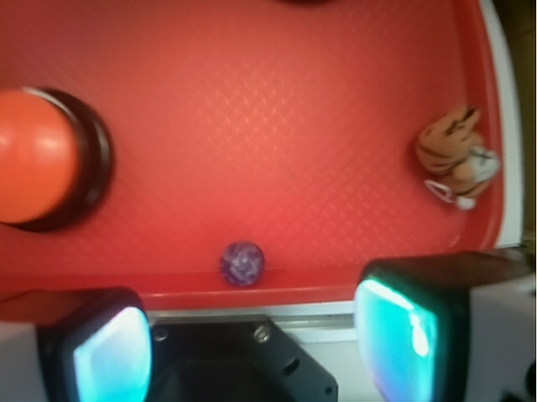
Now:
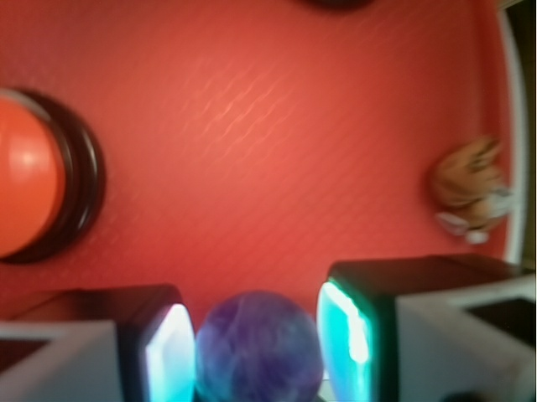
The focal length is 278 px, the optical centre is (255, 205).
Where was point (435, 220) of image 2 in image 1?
[425, 187]
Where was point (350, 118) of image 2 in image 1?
[331, 95]
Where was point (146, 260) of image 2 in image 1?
[151, 230]
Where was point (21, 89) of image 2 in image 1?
[40, 85]
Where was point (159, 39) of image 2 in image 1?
[155, 37]
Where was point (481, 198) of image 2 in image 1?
[460, 161]
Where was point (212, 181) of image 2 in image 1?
[206, 158]
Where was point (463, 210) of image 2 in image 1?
[448, 176]
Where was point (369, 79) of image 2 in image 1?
[349, 58]
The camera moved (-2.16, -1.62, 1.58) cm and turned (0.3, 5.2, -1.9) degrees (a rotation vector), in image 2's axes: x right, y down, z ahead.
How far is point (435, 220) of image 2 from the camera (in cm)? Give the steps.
In image 1: (425, 187)
Lens distortion: too large to triangulate
Depth by eye ≈ 17.8 cm
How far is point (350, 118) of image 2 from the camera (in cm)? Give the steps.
In image 1: (331, 95)
Lens distortion: small
With the camera's turn undone = (331, 95) rotated by (-0.3, -5.2, 1.9) degrees = (308, 101)
Parallax in x = 308 - 350 = -42 px
Pixels from centre = 308 - 255 = 53 px
Depth = (focal length * move right - pixels from centre * move ahead) / parallax = (278 * (-2.16) - 53 * 1.58) / (-42) = (-600.48 - 83.74) / (-42) = -684.22 / (-42) = 16.3 cm
